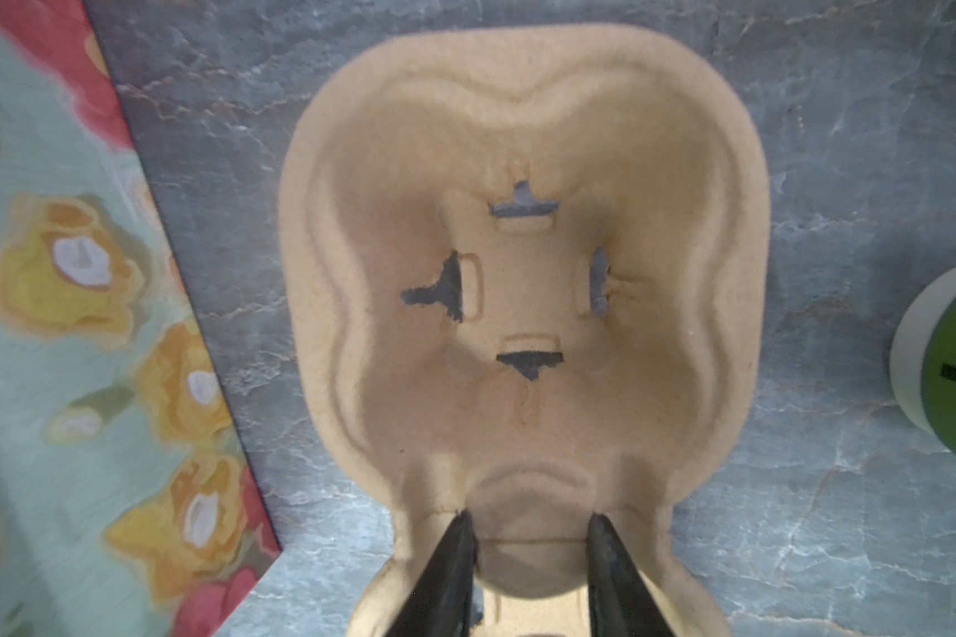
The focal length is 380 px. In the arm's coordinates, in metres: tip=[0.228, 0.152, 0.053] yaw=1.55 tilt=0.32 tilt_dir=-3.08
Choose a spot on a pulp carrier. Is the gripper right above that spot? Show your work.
Pulp carrier: at (525, 146)
Where the gripper would land: (523, 538)
Offset right in the picture ≈ 0.001 m
Offset up in the picture ≈ 0.090 m
Picture right, in the arm's axes = (cos(yaw), sin(yaw)) = (cos(1.55), sin(1.55)) = (0.021, 1.000)
Picture up, in the arm's axes = (-sin(yaw), cos(yaw)) = (-1.000, 0.021)
Move = offset right · picture right + offset up · picture up = 0.001 · (0.021, 1.000) + 0.090 · (-1.000, 0.021) = (-0.090, 0.003) m
Target = tip + move = (0.228, 0.152) + (-0.090, 0.003) = (0.138, 0.155) m
Distance to move = √((-0.090)² + 0.003²) = 0.090 m
Lined up (within 0.02 m)? 0.090 ≥ 0.02, so no
